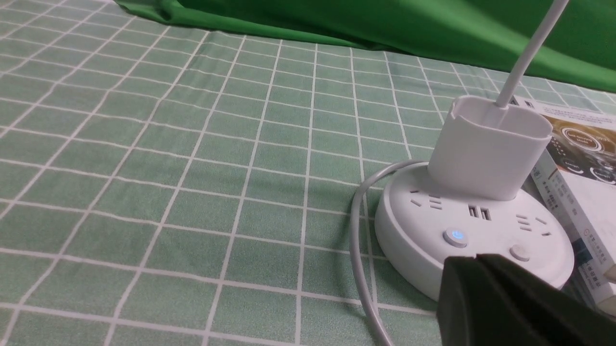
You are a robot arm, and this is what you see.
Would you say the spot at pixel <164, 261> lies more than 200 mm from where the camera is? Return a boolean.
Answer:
true
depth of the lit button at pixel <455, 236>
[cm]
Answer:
Maybe 28.5 cm.
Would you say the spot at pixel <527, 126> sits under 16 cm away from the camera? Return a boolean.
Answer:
false
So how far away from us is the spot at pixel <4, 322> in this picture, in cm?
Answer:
It's about 23.3 cm away.
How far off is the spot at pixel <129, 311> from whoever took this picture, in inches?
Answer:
9.8 in or so.
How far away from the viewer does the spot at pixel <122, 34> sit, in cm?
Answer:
I'd say 55.8 cm.
